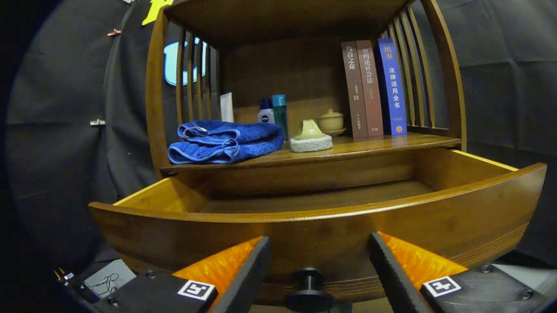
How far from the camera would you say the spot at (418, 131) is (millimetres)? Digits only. 421
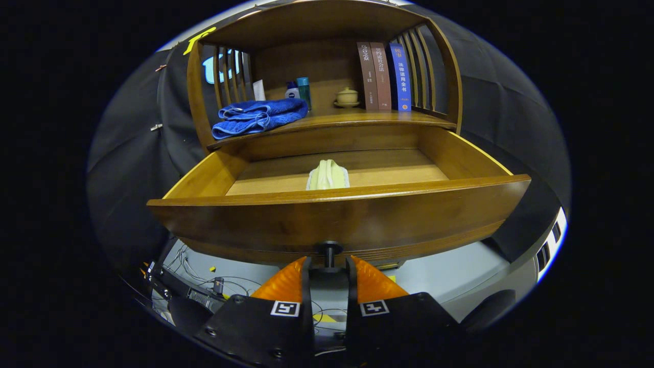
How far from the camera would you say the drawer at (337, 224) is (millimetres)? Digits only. 133
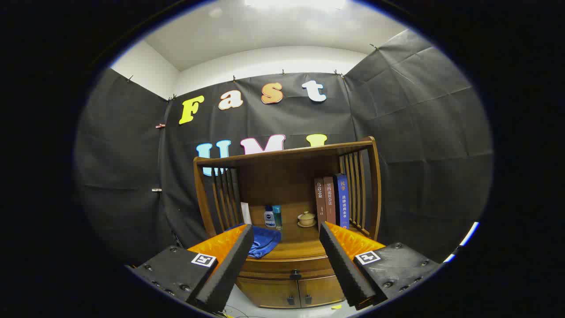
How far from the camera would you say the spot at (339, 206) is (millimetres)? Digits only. 510
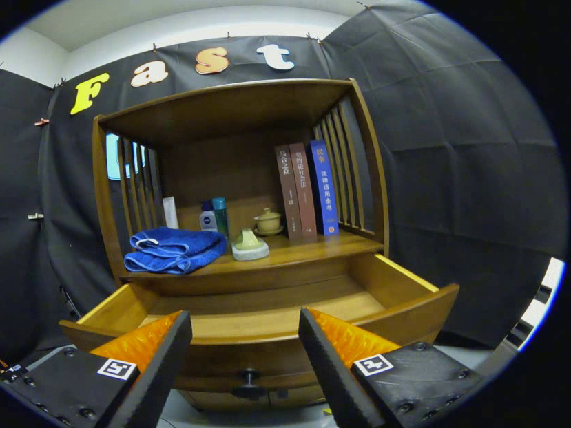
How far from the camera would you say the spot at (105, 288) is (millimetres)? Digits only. 941
